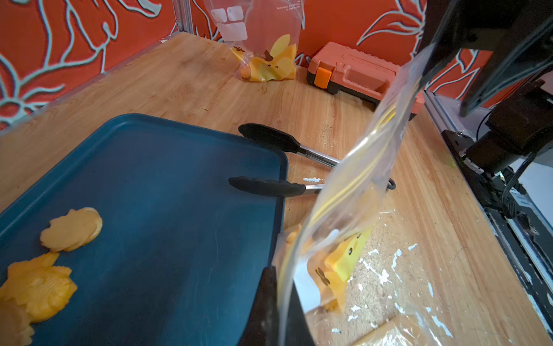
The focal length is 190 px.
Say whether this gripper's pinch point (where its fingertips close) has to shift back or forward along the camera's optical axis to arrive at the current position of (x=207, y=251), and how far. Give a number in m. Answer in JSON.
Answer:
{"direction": "forward", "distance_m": 0.109}

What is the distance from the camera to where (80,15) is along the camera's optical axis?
33.9 centimetres

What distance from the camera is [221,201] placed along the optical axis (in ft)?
0.798

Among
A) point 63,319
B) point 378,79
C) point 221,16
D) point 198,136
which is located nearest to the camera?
point 63,319

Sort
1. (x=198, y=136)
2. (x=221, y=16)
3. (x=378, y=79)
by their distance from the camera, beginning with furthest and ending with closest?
1. (x=378, y=79)
2. (x=221, y=16)
3. (x=198, y=136)

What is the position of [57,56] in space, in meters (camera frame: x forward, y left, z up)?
(0.320, 0.369, 0.171)

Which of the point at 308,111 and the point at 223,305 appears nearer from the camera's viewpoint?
the point at 223,305

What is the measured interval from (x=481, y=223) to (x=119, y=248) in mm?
493

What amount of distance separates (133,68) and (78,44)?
81mm

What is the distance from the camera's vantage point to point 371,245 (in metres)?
0.250

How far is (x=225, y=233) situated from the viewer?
0.720 ft

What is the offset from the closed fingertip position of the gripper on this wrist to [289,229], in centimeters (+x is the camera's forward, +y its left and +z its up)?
(14.0, -1.2, -2.0)

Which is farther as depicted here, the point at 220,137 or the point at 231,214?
the point at 220,137

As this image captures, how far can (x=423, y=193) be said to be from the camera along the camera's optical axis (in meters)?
0.327

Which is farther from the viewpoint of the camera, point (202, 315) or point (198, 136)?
point (198, 136)

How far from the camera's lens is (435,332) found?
0.201 m

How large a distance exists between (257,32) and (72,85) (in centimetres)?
34.9

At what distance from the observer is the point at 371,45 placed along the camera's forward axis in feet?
1.848

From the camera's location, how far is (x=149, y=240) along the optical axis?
201 millimetres

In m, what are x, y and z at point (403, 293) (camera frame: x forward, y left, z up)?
(0.220, -0.141, -0.134)

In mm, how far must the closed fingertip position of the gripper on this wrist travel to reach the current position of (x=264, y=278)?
14

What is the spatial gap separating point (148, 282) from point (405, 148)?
457 millimetres

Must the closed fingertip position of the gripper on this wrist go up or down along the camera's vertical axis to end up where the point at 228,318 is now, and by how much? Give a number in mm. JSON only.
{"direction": "down", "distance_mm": 77}

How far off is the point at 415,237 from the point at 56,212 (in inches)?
16.97

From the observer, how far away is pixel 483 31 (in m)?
0.142

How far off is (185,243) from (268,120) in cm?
24.0

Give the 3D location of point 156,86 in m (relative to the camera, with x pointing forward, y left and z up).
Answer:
(0.373, 0.239, 0.146)
